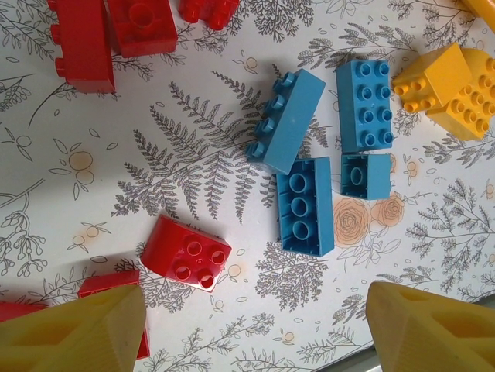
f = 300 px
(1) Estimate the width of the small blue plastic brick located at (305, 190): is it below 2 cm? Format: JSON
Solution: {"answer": false}
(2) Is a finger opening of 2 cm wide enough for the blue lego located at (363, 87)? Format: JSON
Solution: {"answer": false}
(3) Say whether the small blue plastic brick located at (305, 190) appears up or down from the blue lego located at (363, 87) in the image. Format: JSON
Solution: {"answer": "down"}
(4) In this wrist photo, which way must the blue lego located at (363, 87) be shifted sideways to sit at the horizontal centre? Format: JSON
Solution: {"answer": "left"}
